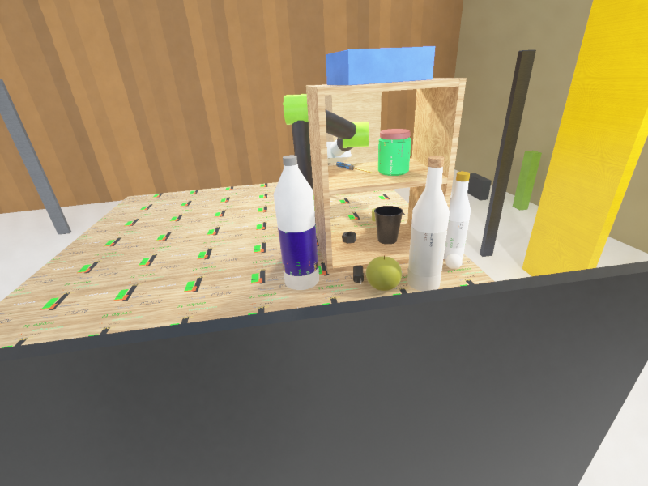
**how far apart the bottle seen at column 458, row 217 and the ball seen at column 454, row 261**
0.110 m

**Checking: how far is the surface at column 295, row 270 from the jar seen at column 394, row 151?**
0.371 m

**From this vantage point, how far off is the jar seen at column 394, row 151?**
0.783 m

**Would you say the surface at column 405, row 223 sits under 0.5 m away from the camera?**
No

